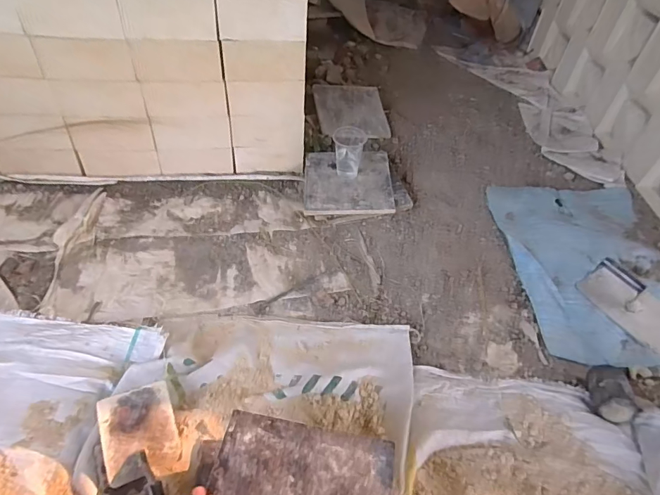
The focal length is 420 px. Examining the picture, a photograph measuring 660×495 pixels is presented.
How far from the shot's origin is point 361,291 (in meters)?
0.966

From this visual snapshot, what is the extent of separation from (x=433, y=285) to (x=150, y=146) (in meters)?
0.813

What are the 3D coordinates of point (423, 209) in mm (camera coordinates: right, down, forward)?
(258, -104, 1159)

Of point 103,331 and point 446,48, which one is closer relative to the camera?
point 103,331

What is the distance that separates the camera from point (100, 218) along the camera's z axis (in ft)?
3.492

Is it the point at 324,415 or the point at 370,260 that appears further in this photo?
the point at 370,260

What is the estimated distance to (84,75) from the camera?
0.968 m

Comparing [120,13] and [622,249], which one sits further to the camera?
[622,249]

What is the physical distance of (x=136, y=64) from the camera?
3.168 feet

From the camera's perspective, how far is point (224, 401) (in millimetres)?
756

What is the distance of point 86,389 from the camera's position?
731 mm

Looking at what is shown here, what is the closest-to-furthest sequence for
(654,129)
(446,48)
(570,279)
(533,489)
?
(533,489)
(570,279)
(654,129)
(446,48)

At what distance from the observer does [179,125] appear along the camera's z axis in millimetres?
1098

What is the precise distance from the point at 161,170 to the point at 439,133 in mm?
895

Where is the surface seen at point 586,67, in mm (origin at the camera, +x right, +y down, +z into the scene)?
(899, -633, 1471)

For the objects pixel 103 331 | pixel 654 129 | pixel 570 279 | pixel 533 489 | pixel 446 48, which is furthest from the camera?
pixel 446 48

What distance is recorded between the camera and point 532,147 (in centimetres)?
137.6

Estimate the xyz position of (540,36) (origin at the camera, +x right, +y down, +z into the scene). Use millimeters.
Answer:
(864, -870, 1726)

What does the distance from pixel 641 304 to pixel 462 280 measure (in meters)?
0.404

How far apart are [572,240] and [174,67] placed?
1083 mm

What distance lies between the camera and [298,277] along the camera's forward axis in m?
0.986

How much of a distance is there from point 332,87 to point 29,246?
1.022m

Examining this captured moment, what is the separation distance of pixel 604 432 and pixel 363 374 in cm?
45.7
